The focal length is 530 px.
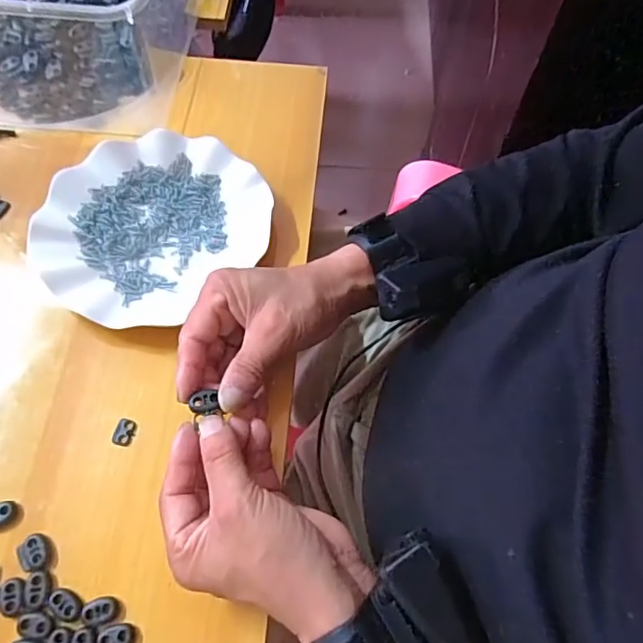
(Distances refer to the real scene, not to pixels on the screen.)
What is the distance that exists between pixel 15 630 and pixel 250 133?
0.423 metres

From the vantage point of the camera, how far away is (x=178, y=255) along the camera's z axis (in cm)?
43.7

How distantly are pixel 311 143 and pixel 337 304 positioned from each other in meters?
0.211

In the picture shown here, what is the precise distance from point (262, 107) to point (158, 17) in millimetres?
147

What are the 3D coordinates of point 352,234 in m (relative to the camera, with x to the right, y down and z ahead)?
(0.023, -0.064, 0.392)

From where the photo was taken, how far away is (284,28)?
1269mm

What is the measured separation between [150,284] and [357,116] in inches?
36.33

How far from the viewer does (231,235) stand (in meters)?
0.440

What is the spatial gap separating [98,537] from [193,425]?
0.105 meters

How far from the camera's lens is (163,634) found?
0.325 m

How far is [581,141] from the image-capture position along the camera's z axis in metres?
0.387

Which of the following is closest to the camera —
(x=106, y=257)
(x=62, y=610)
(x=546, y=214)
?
(x=62, y=610)

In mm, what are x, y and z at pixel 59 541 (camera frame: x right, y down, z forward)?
(-171, 143, 346)

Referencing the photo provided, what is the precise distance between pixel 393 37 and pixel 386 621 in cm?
137.5

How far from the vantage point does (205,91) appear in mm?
526

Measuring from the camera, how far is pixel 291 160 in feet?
1.603

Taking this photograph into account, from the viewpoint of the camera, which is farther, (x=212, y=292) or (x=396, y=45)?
(x=396, y=45)

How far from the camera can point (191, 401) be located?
13.19 inches

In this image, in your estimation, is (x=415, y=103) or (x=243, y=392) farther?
(x=415, y=103)

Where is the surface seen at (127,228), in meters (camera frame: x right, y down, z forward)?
(-0.161, -0.077, 0.442)

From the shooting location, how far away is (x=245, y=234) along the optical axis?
436 millimetres

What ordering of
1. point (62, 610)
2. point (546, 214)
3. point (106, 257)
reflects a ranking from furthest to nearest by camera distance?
point (106, 257), point (546, 214), point (62, 610)
